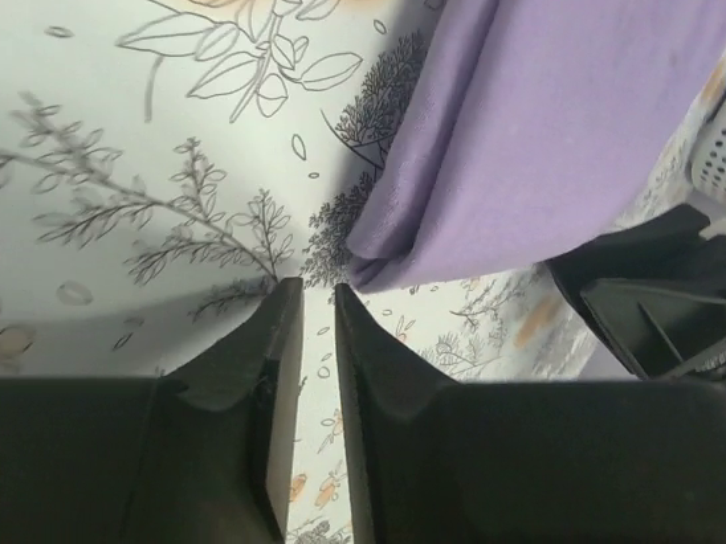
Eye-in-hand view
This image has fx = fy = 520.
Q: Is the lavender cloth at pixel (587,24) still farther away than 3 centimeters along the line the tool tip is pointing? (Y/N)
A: Y
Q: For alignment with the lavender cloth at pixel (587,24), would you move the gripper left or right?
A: right
